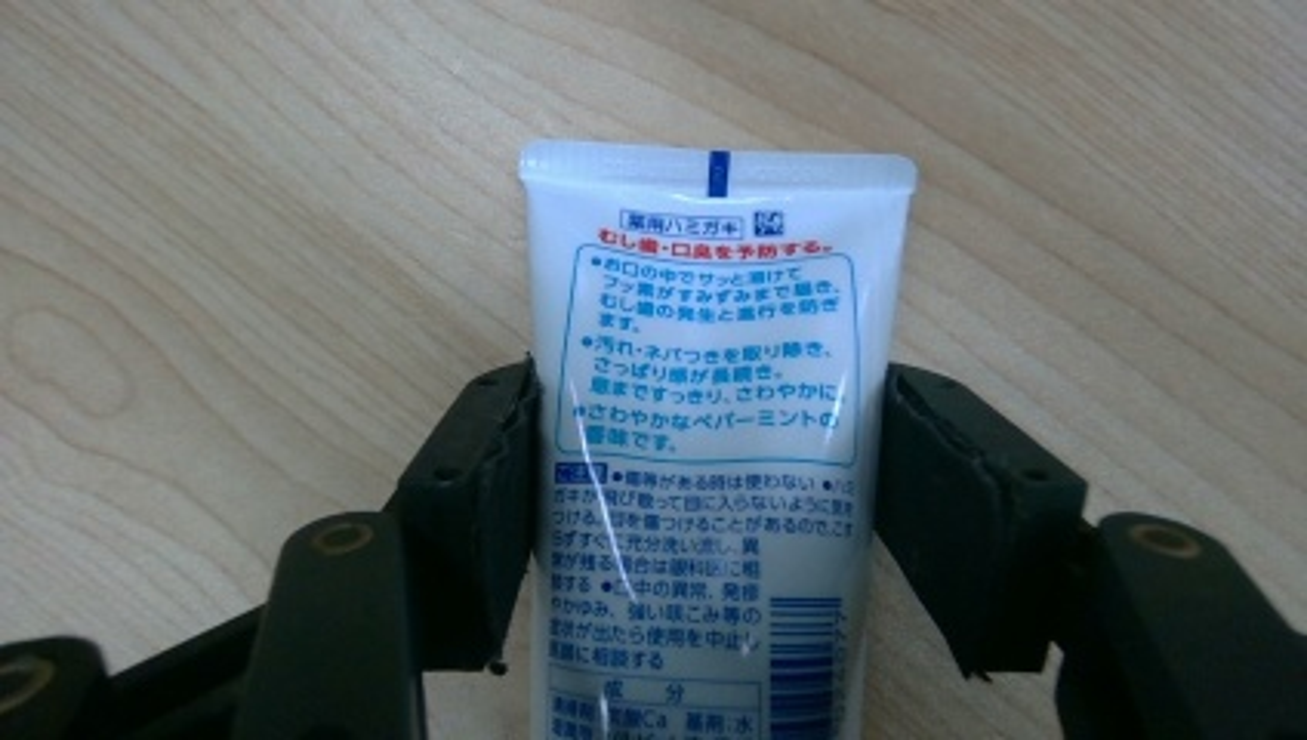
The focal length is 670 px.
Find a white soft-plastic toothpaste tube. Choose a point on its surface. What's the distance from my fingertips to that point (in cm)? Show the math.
Where the fingertips would meet: pixel (705, 408), depth ≈ 11.2 cm
White soft-plastic toothpaste tube: pixel (713, 414), depth ≈ 8.4 cm
Forward = object depth − fingertip depth = 8.4 − 11.2 = -2.8 cm
Right of the fingertips ≈ -0.1 cm
Down from the fingertips ≈ -0.1 cm
Total distance = √(forward² + right² + down²) = √((-2.8)² + (-0.1)² + (-0.1)²) = 2.8 cm
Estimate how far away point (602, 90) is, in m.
0.113
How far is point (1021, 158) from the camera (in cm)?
11.1
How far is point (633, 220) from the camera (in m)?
0.087
